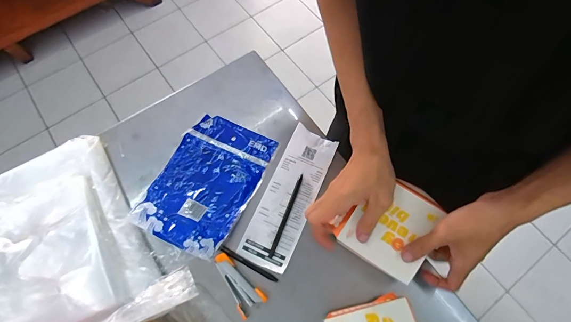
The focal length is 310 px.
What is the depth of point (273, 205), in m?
0.493
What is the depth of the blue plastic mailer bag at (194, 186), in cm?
50.0
